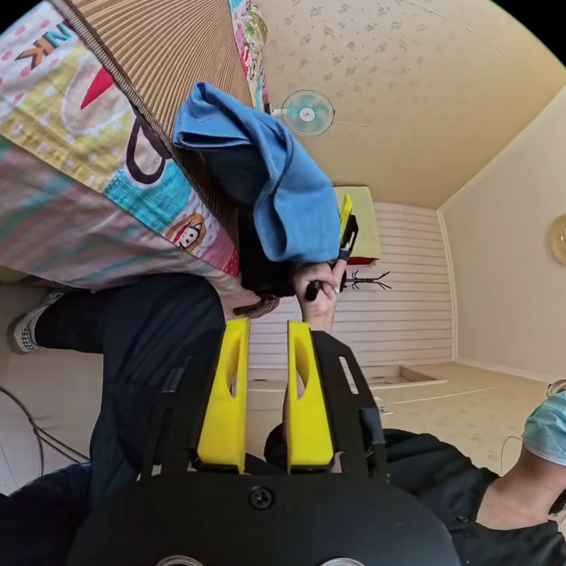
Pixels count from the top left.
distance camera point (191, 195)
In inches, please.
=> 12.5 inches.
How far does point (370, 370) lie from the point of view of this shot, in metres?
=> 2.280 metres.
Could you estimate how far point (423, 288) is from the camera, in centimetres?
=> 244.9 centimetres.
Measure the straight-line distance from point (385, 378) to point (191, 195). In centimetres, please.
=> 255.7 centimetres.
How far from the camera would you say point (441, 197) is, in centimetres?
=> 234.6 centimetres.
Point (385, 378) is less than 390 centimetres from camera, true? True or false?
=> True.
